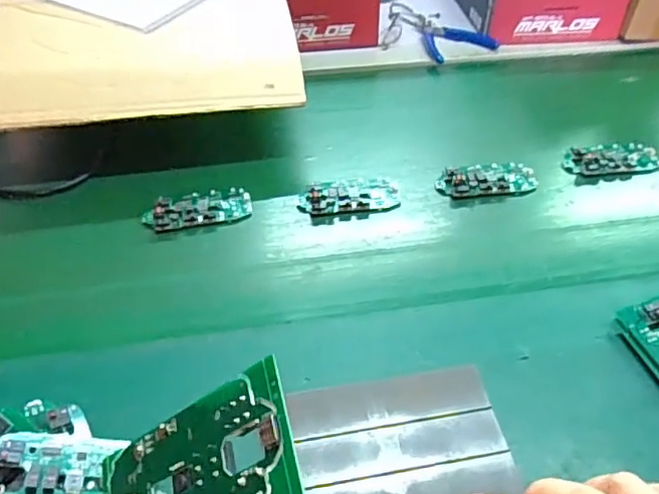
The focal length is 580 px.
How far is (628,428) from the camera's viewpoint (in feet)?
1.249

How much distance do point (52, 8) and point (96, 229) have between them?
276 millimetres

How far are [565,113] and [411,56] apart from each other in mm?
208

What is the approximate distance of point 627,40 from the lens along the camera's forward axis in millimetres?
763

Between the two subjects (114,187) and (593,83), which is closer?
(114,187)

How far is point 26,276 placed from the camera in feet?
1.600

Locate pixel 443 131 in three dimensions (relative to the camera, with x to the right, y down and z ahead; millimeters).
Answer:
(134, -136, 674)

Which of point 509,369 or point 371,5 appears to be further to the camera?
point 371,5

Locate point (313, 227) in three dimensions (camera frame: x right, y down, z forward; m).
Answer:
(-0.014, -0.018, 0.530)

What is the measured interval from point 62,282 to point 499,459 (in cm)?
36.7

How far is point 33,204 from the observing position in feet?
1.805

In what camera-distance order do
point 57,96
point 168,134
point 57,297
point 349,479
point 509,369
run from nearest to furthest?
point 349,479, point 509,369, point 57,297, point 57,96, point 168,134

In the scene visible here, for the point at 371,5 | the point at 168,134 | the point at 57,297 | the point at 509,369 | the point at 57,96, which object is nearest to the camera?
the point at 509,369

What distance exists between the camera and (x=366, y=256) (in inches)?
19.69

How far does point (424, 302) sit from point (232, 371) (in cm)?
16.3

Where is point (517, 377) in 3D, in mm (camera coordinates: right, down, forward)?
(133, 92, 408)

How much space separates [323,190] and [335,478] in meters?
0.282

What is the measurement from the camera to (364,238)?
516mm

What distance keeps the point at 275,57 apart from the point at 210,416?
44.3 centimetres

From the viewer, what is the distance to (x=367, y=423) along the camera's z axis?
372mm

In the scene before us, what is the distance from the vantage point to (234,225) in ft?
1.731

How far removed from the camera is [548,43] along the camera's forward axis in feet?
2.542

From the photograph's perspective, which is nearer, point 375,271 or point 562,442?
point 562,442
